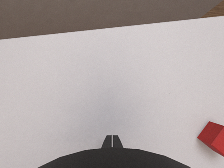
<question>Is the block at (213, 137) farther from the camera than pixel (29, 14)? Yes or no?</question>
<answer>No</answer>
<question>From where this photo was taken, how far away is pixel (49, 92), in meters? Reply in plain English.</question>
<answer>The camera sees pixel (49, 92) at a depth of 0.185m.</answer>
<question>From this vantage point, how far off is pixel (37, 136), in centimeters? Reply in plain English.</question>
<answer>Along the camera's viewing axis, pixel (37, 136) is 18.3cm out.</answer>
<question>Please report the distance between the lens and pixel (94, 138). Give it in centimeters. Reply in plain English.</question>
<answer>Seen from the camera, pixel (94, 138) lies at a depth of 18.5cm.</answer>
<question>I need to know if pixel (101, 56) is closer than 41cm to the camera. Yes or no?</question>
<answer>Yes</answer>
